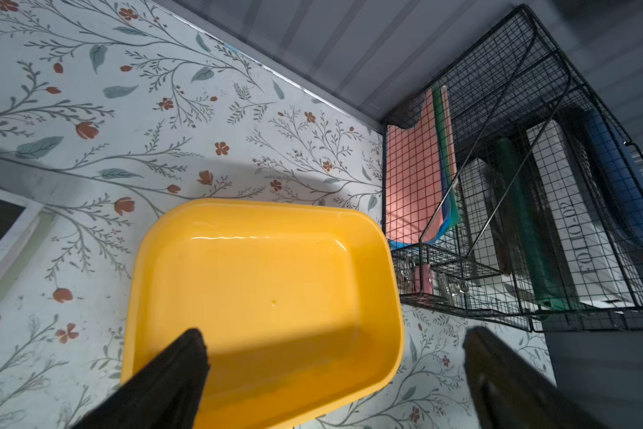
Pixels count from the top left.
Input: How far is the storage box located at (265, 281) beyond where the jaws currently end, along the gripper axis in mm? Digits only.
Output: 148
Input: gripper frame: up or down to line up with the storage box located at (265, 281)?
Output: down
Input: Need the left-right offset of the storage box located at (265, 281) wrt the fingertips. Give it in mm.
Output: 70 left
